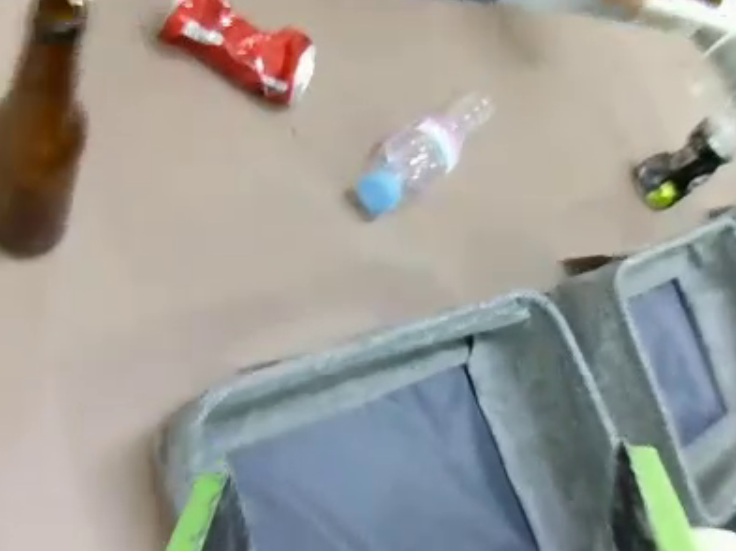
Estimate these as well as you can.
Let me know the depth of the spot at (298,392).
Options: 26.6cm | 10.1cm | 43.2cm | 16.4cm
43.2cm
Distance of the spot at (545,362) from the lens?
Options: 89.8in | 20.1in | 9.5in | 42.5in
20.1in
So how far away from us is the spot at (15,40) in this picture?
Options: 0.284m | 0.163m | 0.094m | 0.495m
0.495m
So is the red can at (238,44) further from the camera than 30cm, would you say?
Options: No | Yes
Yes
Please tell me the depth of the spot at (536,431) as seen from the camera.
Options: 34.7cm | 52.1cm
52.1cm
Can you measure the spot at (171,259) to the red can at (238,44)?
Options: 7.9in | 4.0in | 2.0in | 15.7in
7.9in
